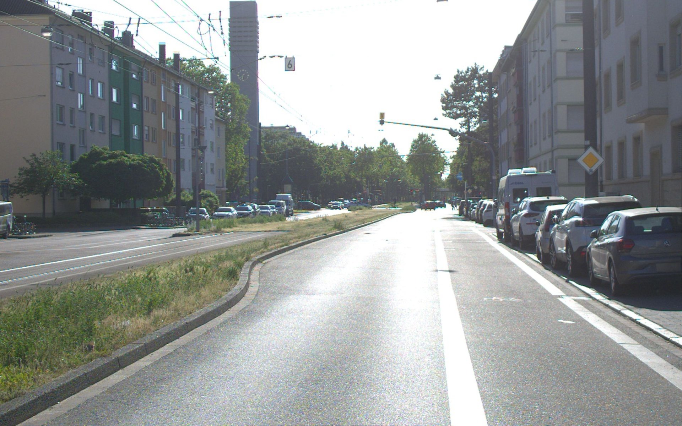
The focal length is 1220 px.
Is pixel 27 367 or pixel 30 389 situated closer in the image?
pixel 30 389

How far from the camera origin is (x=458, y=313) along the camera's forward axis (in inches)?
674

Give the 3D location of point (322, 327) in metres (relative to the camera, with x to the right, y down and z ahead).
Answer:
(-0.20, 1.41, 14.49)

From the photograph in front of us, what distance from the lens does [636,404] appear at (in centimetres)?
952

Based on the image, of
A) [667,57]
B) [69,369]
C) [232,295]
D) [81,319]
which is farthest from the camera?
[667,57]

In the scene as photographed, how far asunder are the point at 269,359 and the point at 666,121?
31006mm

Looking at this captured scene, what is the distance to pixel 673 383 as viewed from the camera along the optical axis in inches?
424

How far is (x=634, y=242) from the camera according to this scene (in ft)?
65.7

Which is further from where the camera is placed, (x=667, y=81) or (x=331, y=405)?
(x=667, y=81)

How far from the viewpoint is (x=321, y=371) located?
10.9 m

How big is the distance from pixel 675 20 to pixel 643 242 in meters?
19.7

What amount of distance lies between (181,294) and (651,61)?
26.6 meters

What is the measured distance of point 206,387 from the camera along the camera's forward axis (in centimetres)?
976

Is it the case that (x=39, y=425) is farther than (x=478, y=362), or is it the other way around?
(x=478, y=362)

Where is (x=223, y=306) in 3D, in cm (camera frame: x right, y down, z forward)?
(-152, 127, 1596)

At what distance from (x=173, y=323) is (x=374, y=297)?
617 centimetres

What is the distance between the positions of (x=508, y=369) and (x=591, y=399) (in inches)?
71.5

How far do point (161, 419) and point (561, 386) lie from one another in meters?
3.76

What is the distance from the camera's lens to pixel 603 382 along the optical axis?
35.2ft

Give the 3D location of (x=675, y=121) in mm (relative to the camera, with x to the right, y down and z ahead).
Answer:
(10692, -2750, 38640)

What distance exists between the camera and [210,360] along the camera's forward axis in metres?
11.5

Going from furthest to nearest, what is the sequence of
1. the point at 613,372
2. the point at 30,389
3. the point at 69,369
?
the point at 613,372 → the point at 69,369 → the point at 30,389

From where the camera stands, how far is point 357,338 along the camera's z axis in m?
13.7
